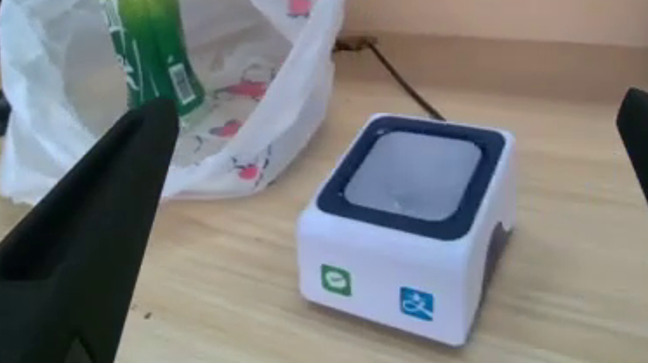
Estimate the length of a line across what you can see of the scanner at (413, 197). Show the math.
Physical span ≈ 12.5 cm
Endpoints: (374, 322), (438, 120)
Span in the image = √((438 − 374)² + (322 − 120)²) = 212 px
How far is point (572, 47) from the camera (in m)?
0.579
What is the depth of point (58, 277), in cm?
7.6
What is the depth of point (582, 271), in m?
0.327
